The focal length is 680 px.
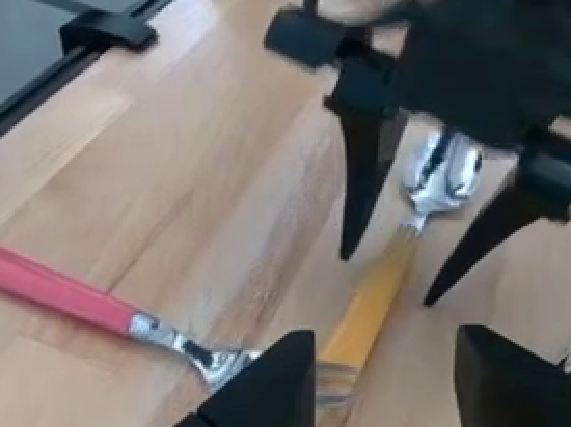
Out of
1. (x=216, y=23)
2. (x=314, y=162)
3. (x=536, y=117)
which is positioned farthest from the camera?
(x=216, y=23)

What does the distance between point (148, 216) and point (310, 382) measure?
27.0 cm

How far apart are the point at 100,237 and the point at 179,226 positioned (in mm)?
38

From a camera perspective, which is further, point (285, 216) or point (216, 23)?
point (216, 23)

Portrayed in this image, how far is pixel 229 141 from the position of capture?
39.6 centimetres

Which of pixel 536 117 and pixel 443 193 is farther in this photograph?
pixel 443 193

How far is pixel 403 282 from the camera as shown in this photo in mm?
326

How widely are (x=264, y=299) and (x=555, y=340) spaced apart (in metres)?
0.137

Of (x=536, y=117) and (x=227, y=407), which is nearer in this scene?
(x=227, y=407)

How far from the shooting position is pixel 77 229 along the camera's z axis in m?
0.335

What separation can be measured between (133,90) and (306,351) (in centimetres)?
36.0

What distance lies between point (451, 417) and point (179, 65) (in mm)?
291

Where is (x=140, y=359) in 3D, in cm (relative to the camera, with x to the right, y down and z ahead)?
(-6.0, 6.1, 28.2)

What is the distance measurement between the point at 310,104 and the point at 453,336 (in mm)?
190

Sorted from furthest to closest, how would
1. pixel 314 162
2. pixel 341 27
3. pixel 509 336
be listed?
pixel 314 162
pixel 509 336
pixel 341 27

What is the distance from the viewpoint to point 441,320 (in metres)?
0.311

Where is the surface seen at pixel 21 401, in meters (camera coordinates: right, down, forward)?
(-0.103, 0.074, 0.264)

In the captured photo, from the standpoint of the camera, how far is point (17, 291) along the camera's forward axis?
0.296 m

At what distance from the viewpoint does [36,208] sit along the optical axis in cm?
34.3

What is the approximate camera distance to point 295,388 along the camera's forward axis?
8.0cm

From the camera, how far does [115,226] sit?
0.338 meters

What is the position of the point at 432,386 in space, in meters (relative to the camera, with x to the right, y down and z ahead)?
(0.063, 0.074, 0.283)

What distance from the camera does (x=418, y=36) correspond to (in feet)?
0.730
